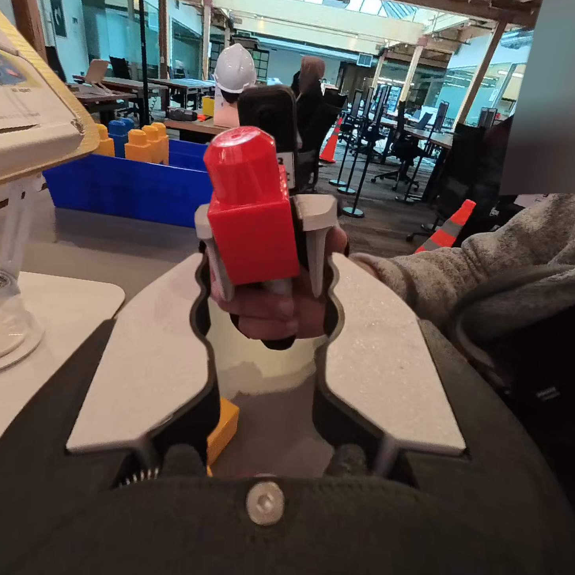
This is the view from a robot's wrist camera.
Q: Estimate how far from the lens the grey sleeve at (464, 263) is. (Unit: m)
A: 0.380 m
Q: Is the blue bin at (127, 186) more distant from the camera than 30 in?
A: No
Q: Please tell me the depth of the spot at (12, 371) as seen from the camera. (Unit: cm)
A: 25.0 cm
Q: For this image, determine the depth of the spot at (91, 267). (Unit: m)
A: 0.393 m
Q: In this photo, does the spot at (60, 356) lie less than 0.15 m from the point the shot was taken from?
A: No
